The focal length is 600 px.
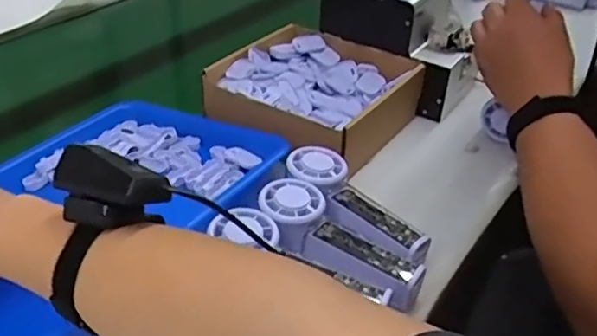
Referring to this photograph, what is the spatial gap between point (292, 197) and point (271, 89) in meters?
0.205

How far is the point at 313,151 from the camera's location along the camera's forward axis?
0.577m

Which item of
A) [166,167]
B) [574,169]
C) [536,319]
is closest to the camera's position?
[574,169]

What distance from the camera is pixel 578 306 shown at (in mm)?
442

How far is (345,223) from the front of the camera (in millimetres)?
525

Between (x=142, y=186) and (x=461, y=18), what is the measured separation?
687 millimetres

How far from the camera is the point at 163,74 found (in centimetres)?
126.5

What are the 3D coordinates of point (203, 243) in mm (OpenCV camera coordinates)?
(-51, 41, 323)

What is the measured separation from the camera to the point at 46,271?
0.358 m

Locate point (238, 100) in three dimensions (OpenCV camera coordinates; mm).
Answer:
(-67, -76, 665)

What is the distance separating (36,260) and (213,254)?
0.405ft

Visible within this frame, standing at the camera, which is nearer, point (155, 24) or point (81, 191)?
point (81, 191)

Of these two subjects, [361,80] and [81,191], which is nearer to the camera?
[81,191]

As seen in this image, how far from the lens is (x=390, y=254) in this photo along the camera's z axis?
49.7 cm

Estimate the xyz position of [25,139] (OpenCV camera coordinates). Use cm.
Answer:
(-38.9, -4.0, 85.0)

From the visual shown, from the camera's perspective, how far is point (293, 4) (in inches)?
59.04

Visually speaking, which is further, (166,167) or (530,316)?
(530,316)

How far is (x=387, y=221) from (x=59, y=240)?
282 mm

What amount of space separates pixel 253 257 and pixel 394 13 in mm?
488

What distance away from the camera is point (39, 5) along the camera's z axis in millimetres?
1120

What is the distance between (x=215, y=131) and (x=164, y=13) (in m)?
0.625

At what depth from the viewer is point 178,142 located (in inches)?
25.96

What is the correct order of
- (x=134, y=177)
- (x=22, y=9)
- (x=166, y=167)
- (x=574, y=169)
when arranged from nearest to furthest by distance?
(x=134, y=177)
(x=574, y=169)
(x=166, y=167)
(x=22, y=9)
